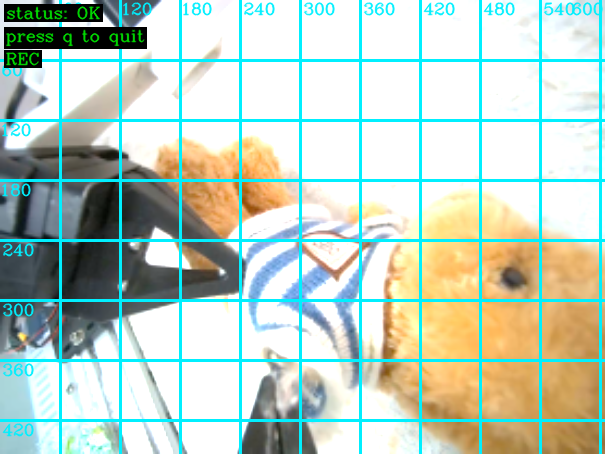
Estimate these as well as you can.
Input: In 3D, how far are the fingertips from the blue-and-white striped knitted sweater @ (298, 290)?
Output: ~4.5 centimetres
